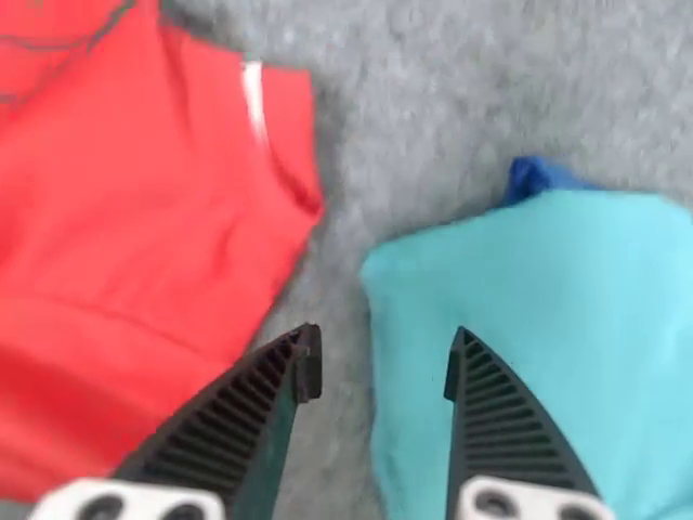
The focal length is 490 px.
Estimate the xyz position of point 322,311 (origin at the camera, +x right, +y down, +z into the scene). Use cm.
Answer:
(-1.5, 2.3, 21.9)

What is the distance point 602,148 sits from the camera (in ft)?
0.814

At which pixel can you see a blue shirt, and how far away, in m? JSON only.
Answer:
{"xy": [536, 177], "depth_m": 0.213}

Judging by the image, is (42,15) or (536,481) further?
(42,15)

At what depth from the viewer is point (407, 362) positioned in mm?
194

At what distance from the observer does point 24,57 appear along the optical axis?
0.184m

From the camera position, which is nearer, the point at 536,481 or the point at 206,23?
the point at 536,481

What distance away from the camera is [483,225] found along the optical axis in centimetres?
19.5

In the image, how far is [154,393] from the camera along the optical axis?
0.204 m

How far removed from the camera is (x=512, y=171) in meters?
0.220

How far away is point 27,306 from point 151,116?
0.291ft

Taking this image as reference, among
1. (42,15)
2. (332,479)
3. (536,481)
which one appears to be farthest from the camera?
(332,479)

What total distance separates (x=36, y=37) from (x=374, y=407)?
206mm

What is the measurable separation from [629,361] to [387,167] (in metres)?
0.134

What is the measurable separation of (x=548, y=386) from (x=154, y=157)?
0.609ft

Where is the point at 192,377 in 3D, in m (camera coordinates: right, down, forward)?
(-0.069, 0.049, 0.207)

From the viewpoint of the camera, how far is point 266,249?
0.688 ft

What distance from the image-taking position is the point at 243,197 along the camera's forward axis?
8.12 inches
